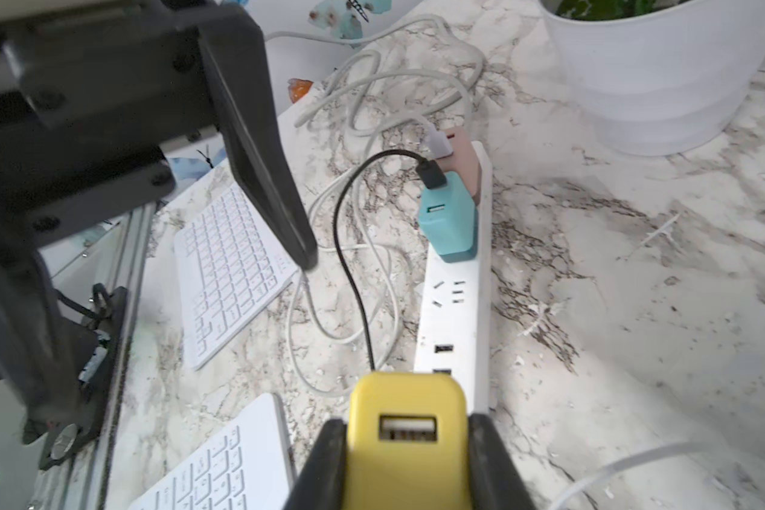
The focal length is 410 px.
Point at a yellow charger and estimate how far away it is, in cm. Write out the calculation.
Location: (406, 472)
Edge pixels: (345, 474), (468, 477)
Apparent span = sqrt((468 - 345)^2 + (477 - 474)^2) = 123 px
Physical span: about 2.4 cm
Distance = focal length * physical span / apparent span = 410 * 2.4 / 123 = 8.0 cm
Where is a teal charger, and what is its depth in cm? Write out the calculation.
Location: (447, 216)
Edge pixels: (431, 188), (471, 258)
Apparent span = sqrt((471 - 431)^2 + (258 - 188)^2) = 81 px
Physical span: about 5.2 cm
Distance = focal length * physical span / apparent span = 410 * 5.2 / 81 = 26.3 cm
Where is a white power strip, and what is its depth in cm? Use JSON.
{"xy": [459, 283], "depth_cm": 27.4}
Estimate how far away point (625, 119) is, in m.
0.262
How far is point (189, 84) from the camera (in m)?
0.128
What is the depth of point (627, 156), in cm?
29.8
